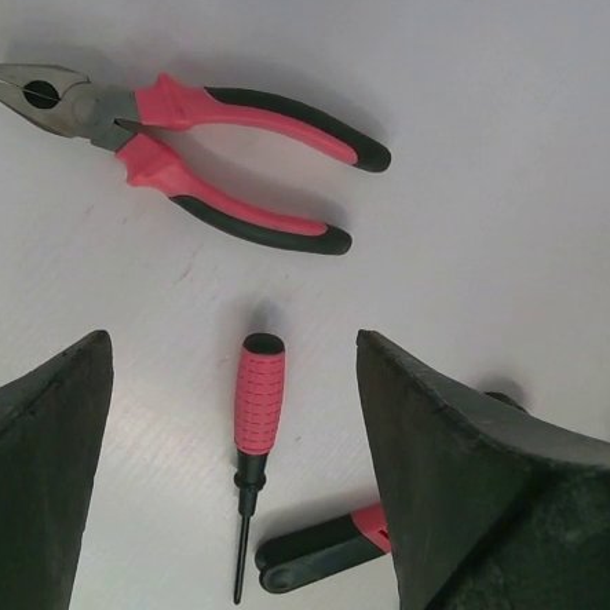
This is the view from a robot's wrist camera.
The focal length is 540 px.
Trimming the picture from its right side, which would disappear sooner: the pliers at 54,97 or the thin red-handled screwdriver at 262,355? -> the thin red-handled screwdriver
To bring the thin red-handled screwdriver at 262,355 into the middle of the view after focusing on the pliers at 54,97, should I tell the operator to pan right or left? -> right
